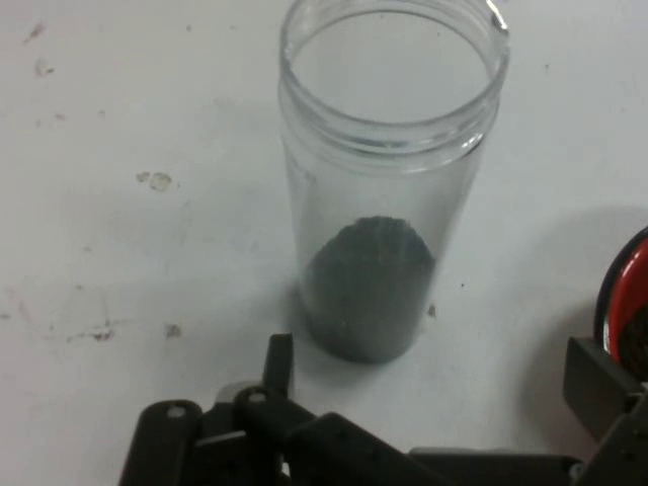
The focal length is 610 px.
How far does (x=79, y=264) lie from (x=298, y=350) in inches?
5.04

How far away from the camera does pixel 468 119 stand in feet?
0.516

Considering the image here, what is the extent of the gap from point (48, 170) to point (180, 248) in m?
0.098

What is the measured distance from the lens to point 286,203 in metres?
0.349

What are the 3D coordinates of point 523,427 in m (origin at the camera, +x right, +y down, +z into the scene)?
(0.092, 0.086, 0.286)

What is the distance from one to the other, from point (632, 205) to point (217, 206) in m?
0.233

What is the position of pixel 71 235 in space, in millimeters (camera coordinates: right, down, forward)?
(-139, -4, 340)

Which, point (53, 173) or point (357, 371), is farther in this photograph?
point (53, 173)

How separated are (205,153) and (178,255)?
0.070 metres

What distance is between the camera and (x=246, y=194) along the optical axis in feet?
1.154

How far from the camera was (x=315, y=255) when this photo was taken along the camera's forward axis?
226mm

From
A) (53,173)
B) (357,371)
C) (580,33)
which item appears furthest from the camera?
(580,33)

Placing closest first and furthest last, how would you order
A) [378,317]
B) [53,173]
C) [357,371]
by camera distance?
[378,317] → [357,371] → [53,173]

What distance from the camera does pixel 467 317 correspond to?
313mm

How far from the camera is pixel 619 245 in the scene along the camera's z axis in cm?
33.3

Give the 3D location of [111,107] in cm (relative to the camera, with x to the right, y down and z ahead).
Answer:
(-13.2, -8.4, 38.4)

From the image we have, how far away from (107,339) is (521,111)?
0.273 meters

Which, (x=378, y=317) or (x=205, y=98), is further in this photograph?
(x=205, y=98)

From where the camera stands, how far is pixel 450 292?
0.320m

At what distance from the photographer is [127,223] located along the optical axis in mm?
343

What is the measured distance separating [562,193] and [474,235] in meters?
0.059

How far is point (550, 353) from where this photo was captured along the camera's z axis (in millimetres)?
304

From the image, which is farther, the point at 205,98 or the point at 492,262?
the point at 205,98
